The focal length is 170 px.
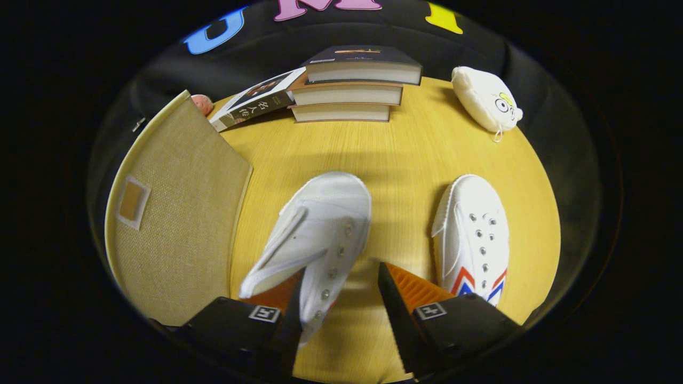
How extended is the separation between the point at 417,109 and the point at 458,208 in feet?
0.850

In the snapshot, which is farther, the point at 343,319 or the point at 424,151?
the point at 424,151

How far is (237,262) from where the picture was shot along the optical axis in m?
0.188

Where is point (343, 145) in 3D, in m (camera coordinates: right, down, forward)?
(-0.005, -0.091, 0.251)

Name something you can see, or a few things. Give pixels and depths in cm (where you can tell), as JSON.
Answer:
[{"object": "cream plush pouch", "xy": [485, 98]}, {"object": "round yellow wood-grain table", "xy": [405, 159], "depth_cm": 22.7}, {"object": "leaning paperback", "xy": [256, 104], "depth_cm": 24.2}, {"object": "beige woven-fabric storage box", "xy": [176, 213]}]

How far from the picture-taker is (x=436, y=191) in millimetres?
199

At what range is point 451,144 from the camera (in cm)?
23.1

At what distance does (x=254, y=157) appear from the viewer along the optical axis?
0.266 metres

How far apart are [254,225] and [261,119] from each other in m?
0.273

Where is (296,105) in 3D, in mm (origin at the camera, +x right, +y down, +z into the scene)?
(-84, -177, 244)

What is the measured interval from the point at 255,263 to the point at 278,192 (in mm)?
114

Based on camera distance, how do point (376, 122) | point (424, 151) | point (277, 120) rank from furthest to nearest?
point (277, 120) → point (376, 122) → point (424, 151)

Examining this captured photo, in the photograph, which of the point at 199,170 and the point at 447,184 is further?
the point at 447,184

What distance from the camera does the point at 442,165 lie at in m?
0.215

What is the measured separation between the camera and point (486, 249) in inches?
4.47

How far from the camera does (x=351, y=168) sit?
23.0 centimetres

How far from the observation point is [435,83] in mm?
346

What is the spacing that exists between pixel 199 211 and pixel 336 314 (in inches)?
7.67
